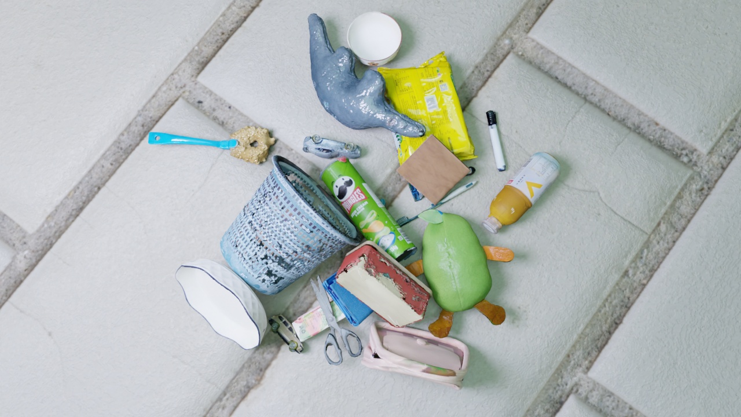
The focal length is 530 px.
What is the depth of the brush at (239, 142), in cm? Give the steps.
Edges: (149, 132), (268, 154)
Actual size parallel to the image plane ~ 24.7 cm
Size in the image = sqrt((268 - 149)**2 + (154 - 132)**2) = 121 px
Distance = focal length * actual size / size in the image = 530 * 24.7 / 121 = 108.2 cm
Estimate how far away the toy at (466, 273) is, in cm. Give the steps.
Edges: (441, 211), (441, 338)
Actual size parallel to the image plane ~ 24.6 cm
Size in the image = 338 - 211 = 127 px
Distance = focal length * actual size / size in the image = 530 * 24.6 / 127 = 102.7 cm
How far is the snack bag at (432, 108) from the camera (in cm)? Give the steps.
Edges: (440, 52), (467, 160)
Actual size parallel to the image plane ~ 22.8 cm
Size in the image = sqrt((467 - 440)**2 + (160 - 52)**2) = 111 px
Distance = focal length * actual size / size in the image = 530 * 22.8 / 111 = 108.9 cm
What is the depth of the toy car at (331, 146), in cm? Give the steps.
Edges: (303, 142), (360, 155)
Actual size parallel to the image plane ~ 12.0 cm
Size in the image = sqrt((360 - 303)**2 + (155 - 142)**2) = 58 px
Distance = focal length * actual size / size in the image = 530 * 12.0 / 58 = 109.7 cm
